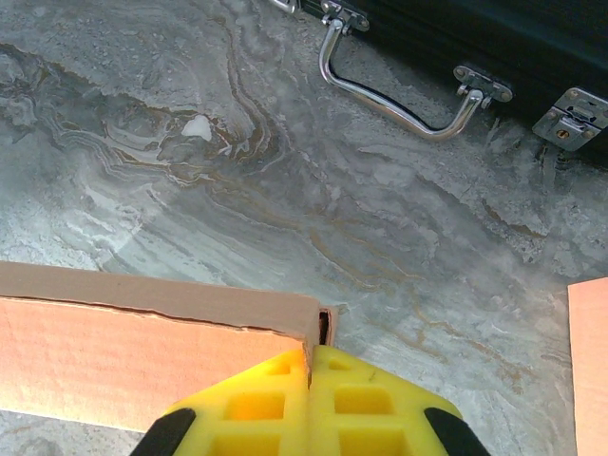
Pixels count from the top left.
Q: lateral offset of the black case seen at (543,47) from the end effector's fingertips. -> 11.4 centimetres right
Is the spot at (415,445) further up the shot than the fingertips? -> No
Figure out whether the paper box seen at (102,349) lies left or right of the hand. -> Left
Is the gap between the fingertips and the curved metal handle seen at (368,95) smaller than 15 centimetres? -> No
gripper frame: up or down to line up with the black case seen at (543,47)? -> Up
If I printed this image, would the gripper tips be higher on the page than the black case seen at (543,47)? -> No
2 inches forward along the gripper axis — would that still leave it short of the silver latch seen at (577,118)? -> Yes
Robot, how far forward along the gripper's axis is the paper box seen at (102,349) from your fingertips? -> About 1.1 centimetres
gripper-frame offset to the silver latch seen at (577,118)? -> 14.0 centimetres right, then 4.2 centimetres up, then 12.7 centimetres forward
